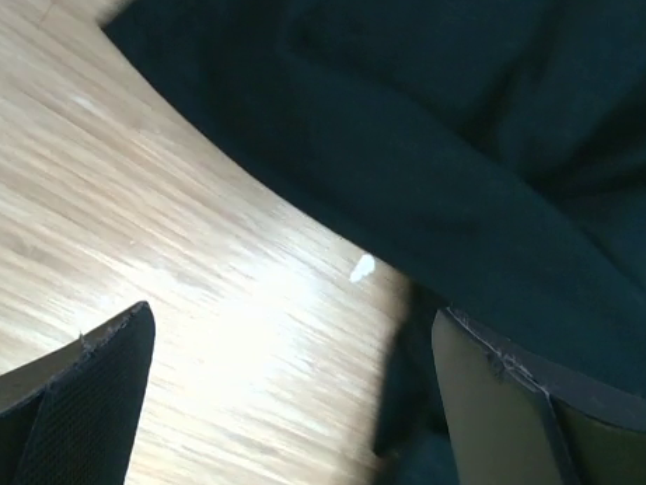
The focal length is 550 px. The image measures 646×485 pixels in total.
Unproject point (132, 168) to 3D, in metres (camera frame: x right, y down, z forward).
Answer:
(-0.079, -0.031, 0.227)

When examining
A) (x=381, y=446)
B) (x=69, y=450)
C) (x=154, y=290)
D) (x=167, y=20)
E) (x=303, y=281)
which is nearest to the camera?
(x=69, y=450)

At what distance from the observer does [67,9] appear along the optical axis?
0.205 meters

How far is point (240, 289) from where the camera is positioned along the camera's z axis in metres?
0.258

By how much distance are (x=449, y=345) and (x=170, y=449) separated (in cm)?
18.0

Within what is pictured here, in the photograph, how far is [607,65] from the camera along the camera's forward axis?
0.297 meters

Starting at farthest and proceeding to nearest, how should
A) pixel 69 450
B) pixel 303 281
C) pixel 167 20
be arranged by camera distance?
1. pixel 303 281
2. pixel 167 20
3. pixel 69 450

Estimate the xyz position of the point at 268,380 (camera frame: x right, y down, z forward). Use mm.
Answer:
(-28, 70, 276)

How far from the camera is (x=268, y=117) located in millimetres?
238

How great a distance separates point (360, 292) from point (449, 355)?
13.6 centimetres

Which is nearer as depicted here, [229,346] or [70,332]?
[70,332]

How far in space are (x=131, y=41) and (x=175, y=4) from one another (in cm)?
2.3

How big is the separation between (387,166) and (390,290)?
67 millimetres

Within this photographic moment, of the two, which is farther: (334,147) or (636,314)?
(636,314)

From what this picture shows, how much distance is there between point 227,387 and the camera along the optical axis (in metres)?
0.269

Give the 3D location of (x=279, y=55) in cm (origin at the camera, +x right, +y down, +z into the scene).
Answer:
(-1.8, -7.9, 23.2)

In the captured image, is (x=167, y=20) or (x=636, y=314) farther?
(x=636, y=314)

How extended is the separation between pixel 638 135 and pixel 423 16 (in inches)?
6.05

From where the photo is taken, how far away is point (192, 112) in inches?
9.04

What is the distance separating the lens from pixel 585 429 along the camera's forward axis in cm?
7.7

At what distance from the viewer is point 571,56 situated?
0.944ft

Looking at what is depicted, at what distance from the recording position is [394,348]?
0.299m

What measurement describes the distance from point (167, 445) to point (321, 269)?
115 millimetres
